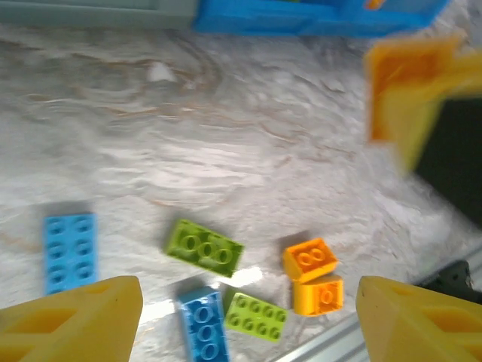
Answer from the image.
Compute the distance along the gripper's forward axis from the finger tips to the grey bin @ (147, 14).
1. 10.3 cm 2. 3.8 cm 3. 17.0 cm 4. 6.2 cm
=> 3.
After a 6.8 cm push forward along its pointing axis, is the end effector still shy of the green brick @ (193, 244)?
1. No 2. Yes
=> 2.
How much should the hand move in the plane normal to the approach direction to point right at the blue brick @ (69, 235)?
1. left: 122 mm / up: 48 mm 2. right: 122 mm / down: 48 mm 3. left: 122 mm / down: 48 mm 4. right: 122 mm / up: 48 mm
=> 3.
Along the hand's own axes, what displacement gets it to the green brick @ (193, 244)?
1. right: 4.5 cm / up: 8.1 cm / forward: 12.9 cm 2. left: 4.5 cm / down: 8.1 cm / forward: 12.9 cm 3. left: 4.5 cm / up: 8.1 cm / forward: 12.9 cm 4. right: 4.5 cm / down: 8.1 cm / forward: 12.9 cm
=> 2.
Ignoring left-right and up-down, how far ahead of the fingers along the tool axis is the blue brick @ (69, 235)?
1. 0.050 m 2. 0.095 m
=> 2.
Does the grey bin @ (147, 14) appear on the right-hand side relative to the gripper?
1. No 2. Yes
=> 1.
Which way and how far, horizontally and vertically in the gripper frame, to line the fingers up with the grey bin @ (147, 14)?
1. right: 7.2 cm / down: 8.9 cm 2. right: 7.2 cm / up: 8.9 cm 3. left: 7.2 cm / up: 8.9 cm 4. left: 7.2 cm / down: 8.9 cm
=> 3.
